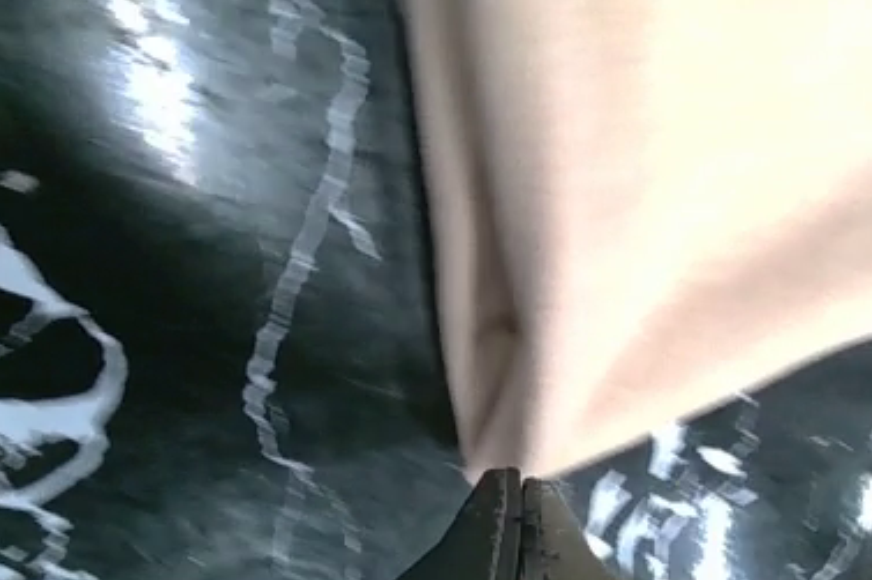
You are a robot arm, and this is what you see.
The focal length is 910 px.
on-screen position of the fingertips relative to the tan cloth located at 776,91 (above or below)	below
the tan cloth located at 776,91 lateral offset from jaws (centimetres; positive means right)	+5
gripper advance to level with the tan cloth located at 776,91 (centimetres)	7
